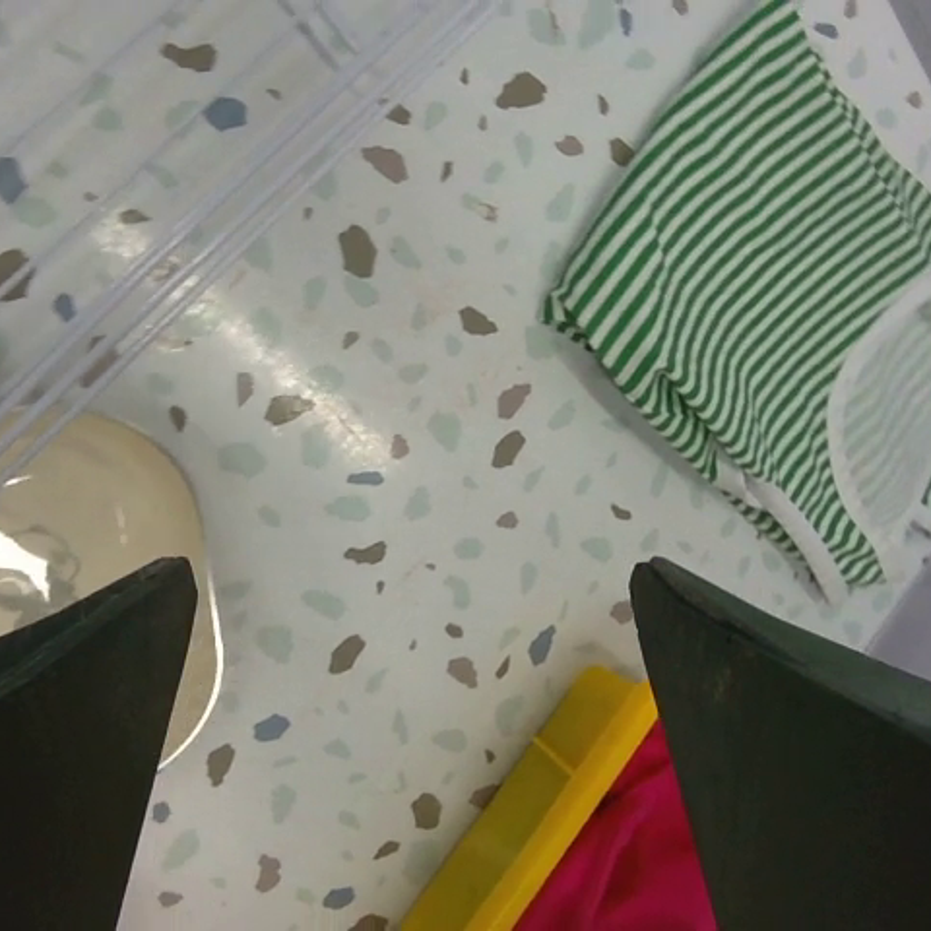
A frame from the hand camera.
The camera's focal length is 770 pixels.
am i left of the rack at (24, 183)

nope

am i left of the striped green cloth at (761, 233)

yep

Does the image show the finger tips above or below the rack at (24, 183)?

below

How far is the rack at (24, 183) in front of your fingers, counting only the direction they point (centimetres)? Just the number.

16.7

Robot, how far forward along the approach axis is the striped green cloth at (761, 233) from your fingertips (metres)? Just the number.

0.254

